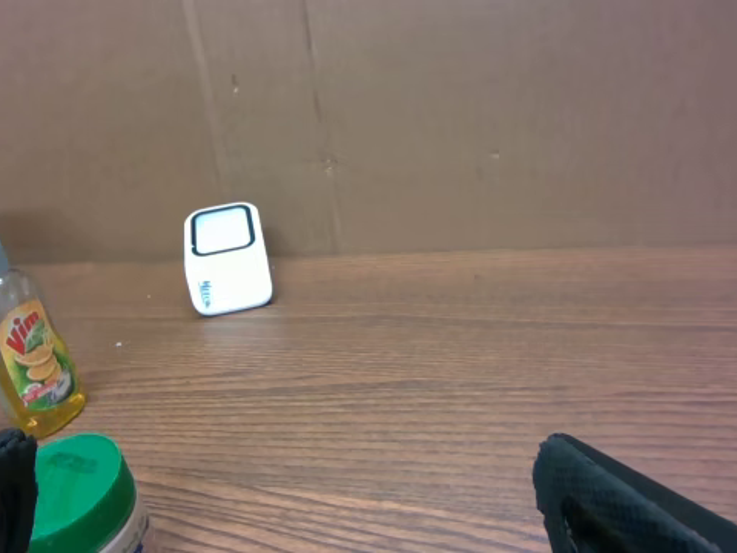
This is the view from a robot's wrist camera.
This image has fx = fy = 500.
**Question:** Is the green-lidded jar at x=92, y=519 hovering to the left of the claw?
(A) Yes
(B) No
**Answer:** A

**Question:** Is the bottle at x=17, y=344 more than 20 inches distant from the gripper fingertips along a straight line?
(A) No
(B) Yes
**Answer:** A

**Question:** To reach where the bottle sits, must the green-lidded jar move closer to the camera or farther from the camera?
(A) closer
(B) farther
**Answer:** B

